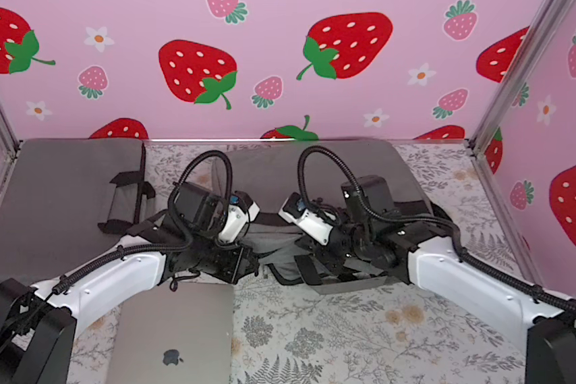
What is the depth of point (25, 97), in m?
1.163
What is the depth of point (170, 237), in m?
0.679
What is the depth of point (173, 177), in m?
1.174
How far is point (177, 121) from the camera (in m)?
1.230
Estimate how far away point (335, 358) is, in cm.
89.5
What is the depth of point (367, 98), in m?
1.176
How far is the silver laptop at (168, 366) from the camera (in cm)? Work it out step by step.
Endpoints: (107, 363), (230, 370)
Physical span ≈ 22.4 cm
Span in pixels = sqrt((230 - 107)^2 + (370 - 363)^2) = 123 px
Focal length ≈ 490 px
Distance = focal length * physical span / span in pixels = 490 * 22.4 / 123 = 89.2 cm
